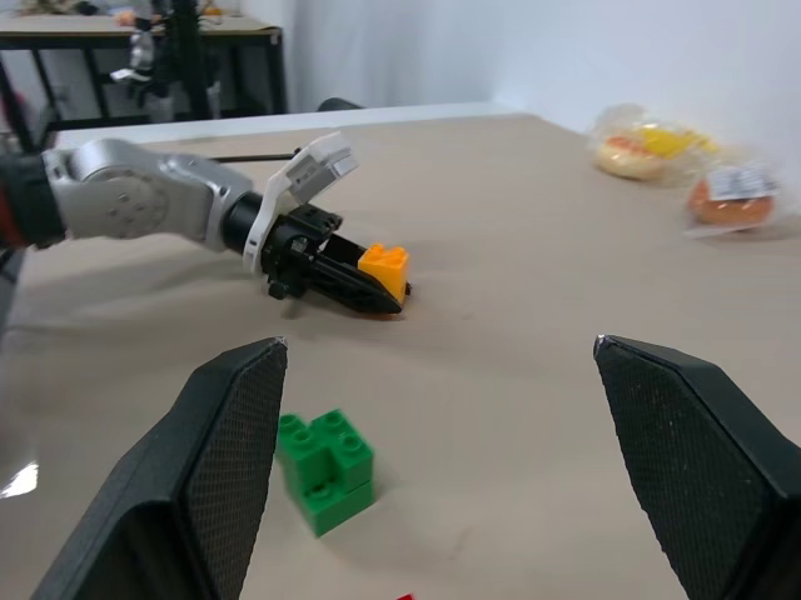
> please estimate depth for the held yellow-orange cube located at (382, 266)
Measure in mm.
348 millimeters
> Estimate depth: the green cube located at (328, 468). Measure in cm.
21.2 centimeters
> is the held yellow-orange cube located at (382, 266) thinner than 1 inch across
no
